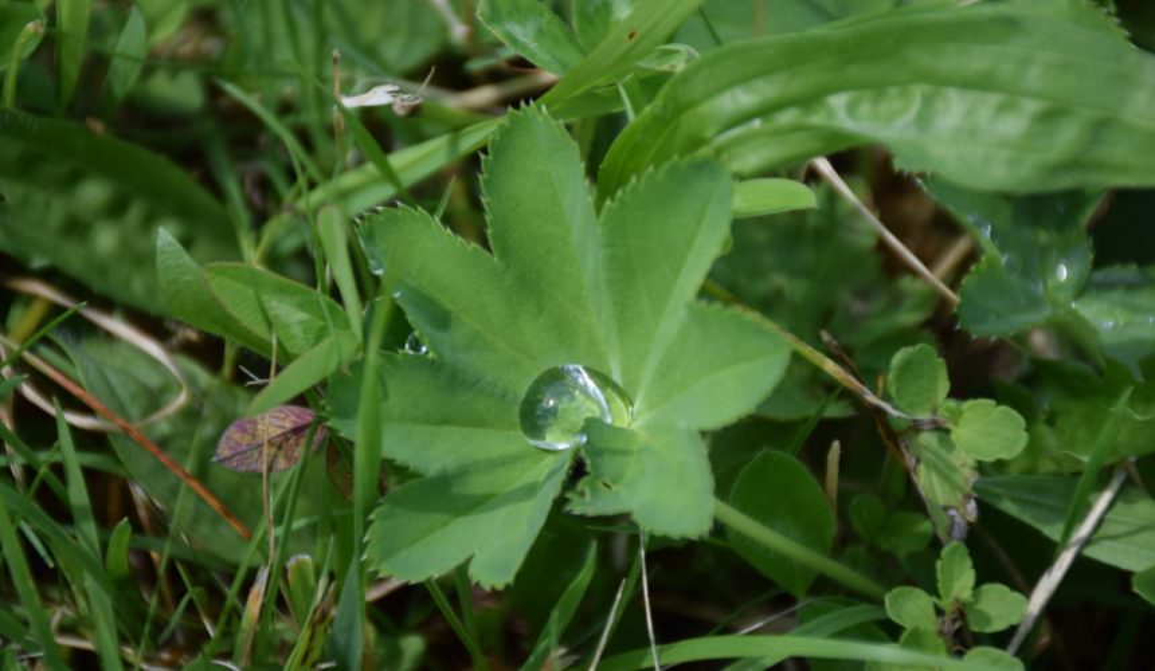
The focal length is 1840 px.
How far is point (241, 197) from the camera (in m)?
0.22
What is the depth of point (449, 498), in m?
0.17
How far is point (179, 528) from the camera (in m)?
0.19
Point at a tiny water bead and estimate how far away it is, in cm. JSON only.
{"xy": [570, 405], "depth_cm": 17.2}
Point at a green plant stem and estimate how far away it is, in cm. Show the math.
Location: (795, 550)
Endpoints: (715, 509), (884, 595)
Size in pixels = sqrt((884 - 715)^2 + (595 - 509)^2) = 190 px
Real size: about 1.8 cm
Distance from the camera = focal length * real size / size in pixels = 1840 * 1.8 / 190 = 17.4 cm
